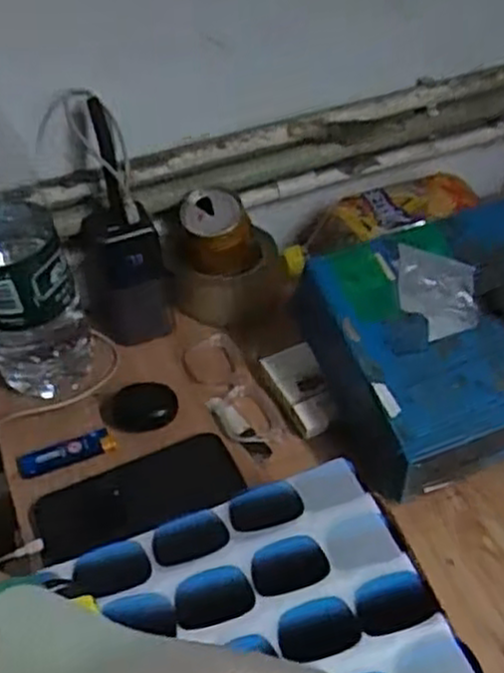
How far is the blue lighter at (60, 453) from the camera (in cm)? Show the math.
Edges: (17, 470), (113, 437)
Actual size ≈ 8.8 cm
Apparent size = sqrt((113 - 17)^2 + (470 - 437)^2) = 102 px
Focal length ≈ 770 px
Depth = focal length * actual size / apparent size = 770 * 8.8 / 102 = 66.4 cm
